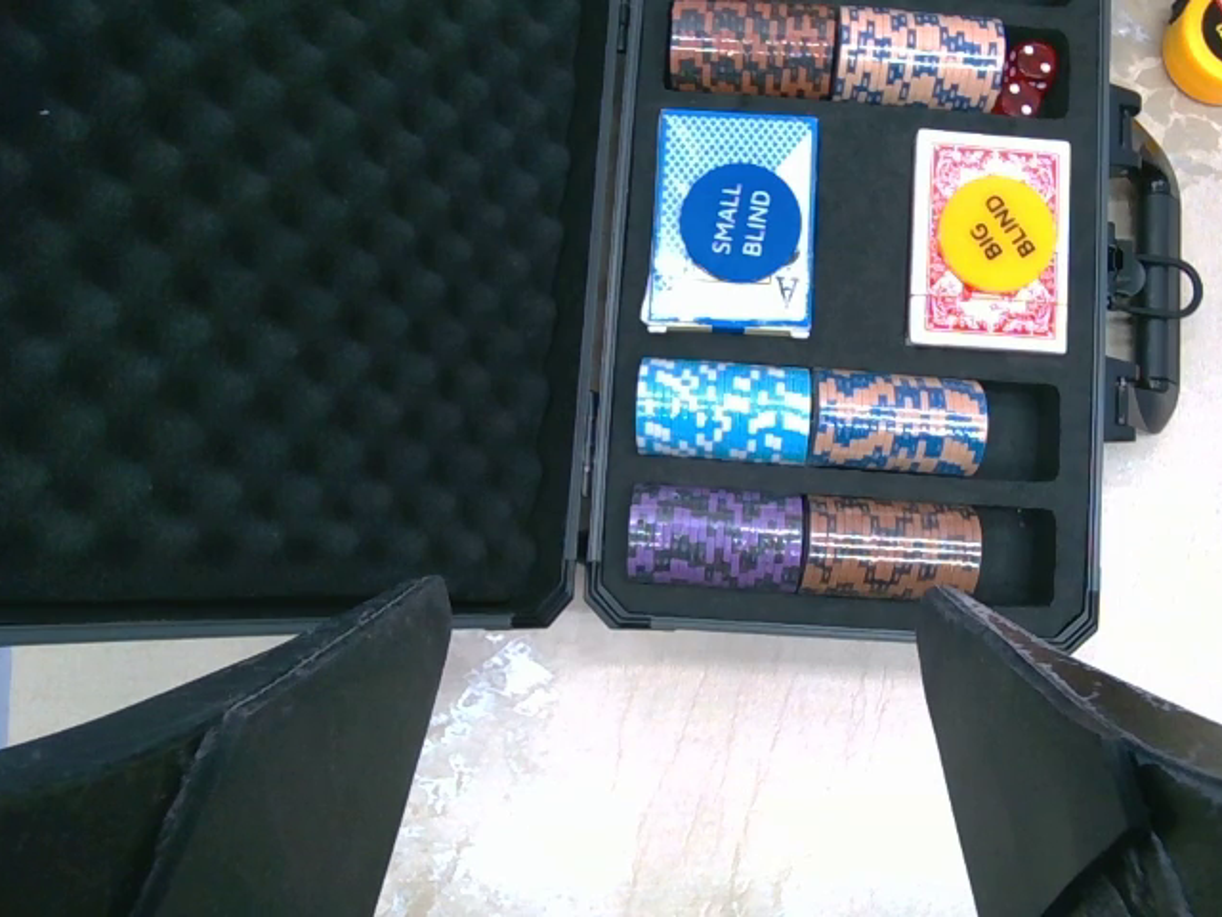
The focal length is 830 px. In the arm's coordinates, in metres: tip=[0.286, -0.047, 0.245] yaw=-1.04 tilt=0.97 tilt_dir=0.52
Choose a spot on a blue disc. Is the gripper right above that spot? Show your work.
Blue disc: pixel (743, 214)
Spot straight below the gripper: (690, 581)
Offset right in the image: about 0.021 m
Offset up in the image: about 0.146 m
Image right, in the arm's axes = (cos(yaw), sin(yaw)) = (cos(-1.04), sin(-1.04)) = (0.506, -0.862)
Image up, in the arm's axes = (-sin(yaw), cos(yaw)) = (0.862, 0.506)
Move = offset right * image right + offset up * image up = 0.021 * (0.506, -0.862) + 0.146 * (0.862, 0.506) = (0.136, 0.056) m
New position = tip + move = (0.286, -0.047) + (0.136, 0.056) = (0.422, 0.009) m
Distance to move = sqrt(0.136^2 + 0.056^2) = 0.147 m
Lined up (within 0.02 m)? 0.147 >= 0.02, so no
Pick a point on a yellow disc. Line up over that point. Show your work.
Yellow disc: pixel (995, 224)
Spot straight below the gripper: (690, 581)
Offset right in the image: about 0.124 m
Offset up in the image: about 0.145 m
Image right, in the arm's axes = (cos(yaw), sin(yaw)) = (cos(-1.04), sin(-1.04)) = (0.506, -0.862)
Image up, in the arm's axes = (-sin(yaw), cos(yaw)) = (0.862, 0.506)
Move = offset right * image right + offset up * image up = 0.124 * (0.506, -0.862) + 0.145 * (0.862, 0.506) = (0.188, -0.034) m
New position = tip + move = (0.286, -0.047) + (0.188, -0.034) = (0.474, -0.081) m
Distance to move = sqrt(0.188^2 + (-0.034)^2) = 0.191 m
Already lined up (within 0.02 m)? 0.191 >= 0.02, so no
